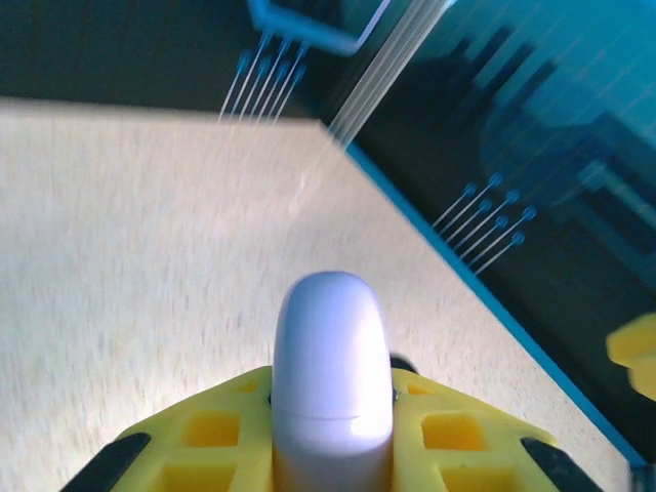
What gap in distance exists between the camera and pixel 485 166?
0.641 metres

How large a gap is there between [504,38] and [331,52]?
25.9cm

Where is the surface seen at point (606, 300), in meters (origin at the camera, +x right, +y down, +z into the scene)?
(0.406, 0.081, 0.576)

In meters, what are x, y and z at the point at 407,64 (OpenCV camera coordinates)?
(0.137, -0.311, 0.682)

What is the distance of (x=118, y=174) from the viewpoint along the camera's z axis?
387mm

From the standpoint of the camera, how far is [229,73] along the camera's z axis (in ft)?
1.674

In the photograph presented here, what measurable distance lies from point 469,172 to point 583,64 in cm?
20.9

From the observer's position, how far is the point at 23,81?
0.363 meters

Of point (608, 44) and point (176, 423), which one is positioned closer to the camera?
point (176, 423)

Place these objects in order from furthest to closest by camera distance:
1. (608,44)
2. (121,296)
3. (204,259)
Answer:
(608,44)
(204,259)
(121,296)

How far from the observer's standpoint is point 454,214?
687 mm

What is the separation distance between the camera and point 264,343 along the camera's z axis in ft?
1.140

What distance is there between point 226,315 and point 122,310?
0.270 ft

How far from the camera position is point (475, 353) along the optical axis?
0.513 meters

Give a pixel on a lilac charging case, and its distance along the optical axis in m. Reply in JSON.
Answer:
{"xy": [330, 359], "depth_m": 0.064}

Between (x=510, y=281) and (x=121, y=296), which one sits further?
(x=510, y=281)

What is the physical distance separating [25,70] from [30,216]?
0.151 meters

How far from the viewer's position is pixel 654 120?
50.6 centimetres
